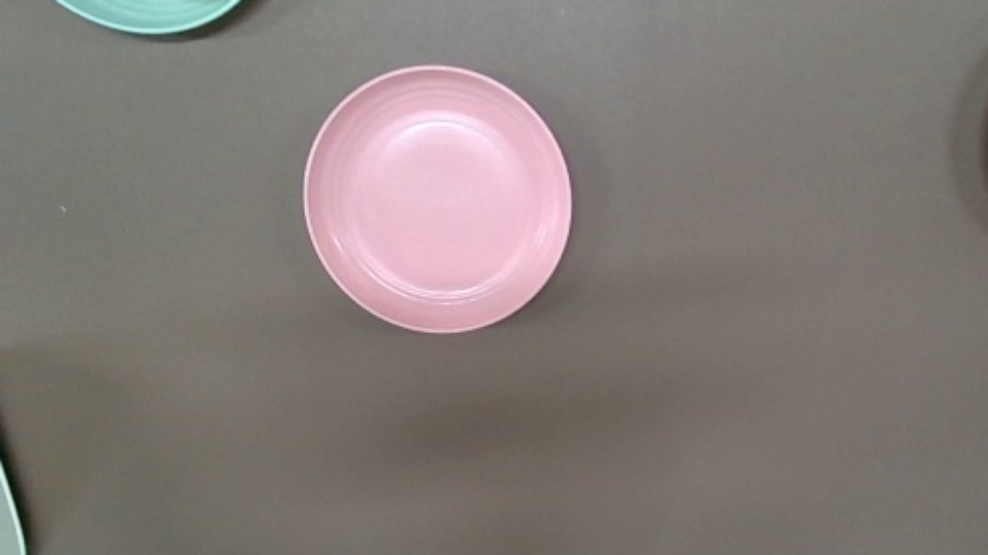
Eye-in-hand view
Input: With the gripper opened to 100 mm, will the pink plate at x=437, y=183 fit between the fingers? Return a boolean.
Output: False
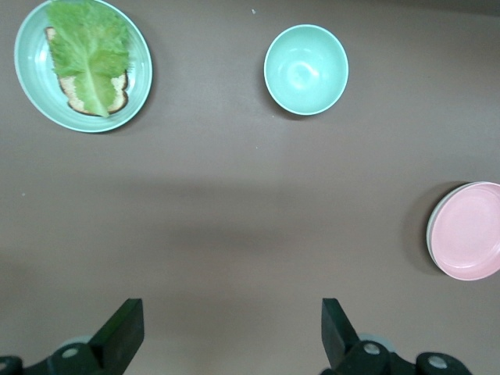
Input: With the gripper opened to 300 mm, will the blue plate at x=306, y=66 fit between the fingers? Return a boolean.
Output: True
